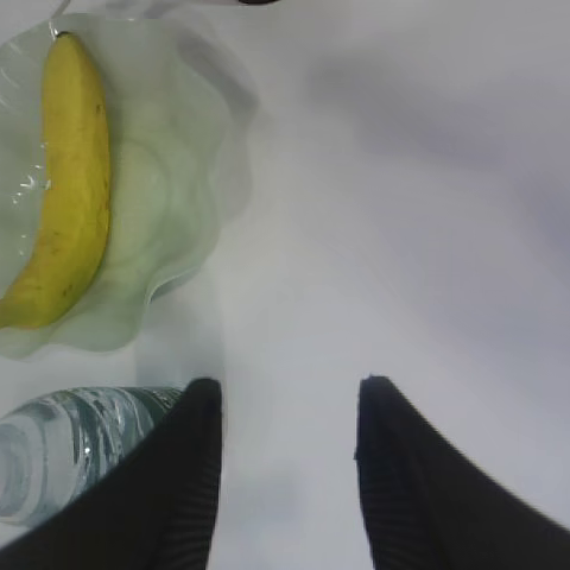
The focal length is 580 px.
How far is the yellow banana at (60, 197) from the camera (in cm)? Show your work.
Real span ~ 16.5 cm
Opposite edges: (19, 326), (99, 80)
Apparent span = sqrt((99 - 19)**2 + (326 - 80)**2) = 259 px
Distance = focal length * real span / apparent span = 580 * 16.5 / 259 = 36.9 cm
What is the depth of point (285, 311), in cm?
35.0
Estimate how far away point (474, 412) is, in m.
0.307
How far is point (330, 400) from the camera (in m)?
0.332
